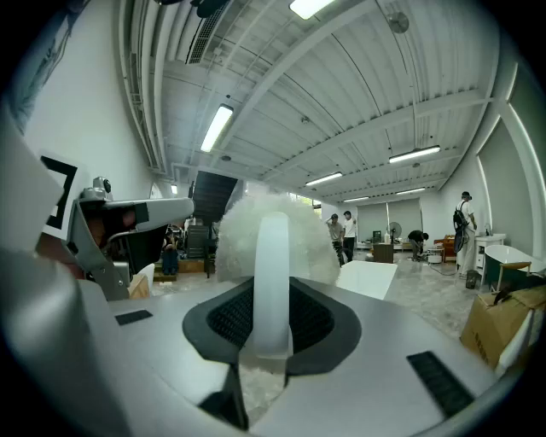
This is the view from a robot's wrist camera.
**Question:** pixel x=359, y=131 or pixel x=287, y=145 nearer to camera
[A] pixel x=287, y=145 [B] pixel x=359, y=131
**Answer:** B

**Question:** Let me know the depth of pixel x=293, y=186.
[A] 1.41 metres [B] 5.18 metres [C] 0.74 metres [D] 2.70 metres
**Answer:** B

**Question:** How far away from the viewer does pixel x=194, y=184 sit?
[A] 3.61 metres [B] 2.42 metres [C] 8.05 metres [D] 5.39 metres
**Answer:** A

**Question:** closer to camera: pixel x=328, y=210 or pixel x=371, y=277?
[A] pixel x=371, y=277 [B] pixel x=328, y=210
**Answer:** A

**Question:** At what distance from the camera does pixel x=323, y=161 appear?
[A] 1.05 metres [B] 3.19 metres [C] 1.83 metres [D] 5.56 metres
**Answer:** B

